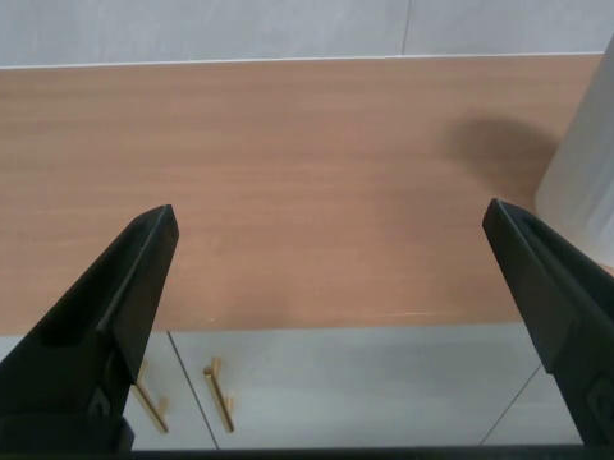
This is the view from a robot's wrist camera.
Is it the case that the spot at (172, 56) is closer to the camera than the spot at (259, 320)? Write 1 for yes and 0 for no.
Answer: 0
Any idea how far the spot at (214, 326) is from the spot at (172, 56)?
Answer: 61.4 cm.
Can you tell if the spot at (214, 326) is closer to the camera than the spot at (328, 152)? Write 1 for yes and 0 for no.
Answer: 1
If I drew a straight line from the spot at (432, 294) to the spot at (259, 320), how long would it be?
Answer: 15.5 cm.
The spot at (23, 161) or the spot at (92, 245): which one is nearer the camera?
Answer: The spot at (92, 245).
